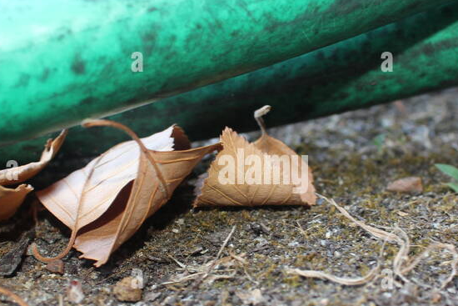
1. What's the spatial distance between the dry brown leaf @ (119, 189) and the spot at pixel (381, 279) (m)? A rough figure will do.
0.05
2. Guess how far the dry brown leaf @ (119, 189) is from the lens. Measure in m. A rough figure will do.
0.19
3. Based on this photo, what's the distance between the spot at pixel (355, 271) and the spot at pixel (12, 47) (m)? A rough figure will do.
0.07
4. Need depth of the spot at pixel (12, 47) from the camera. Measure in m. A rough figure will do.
0.17
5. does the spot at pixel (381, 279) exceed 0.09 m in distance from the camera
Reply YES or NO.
YES.
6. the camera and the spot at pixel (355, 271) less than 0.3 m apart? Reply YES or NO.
YES.
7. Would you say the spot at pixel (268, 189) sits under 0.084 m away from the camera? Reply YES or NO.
NO.
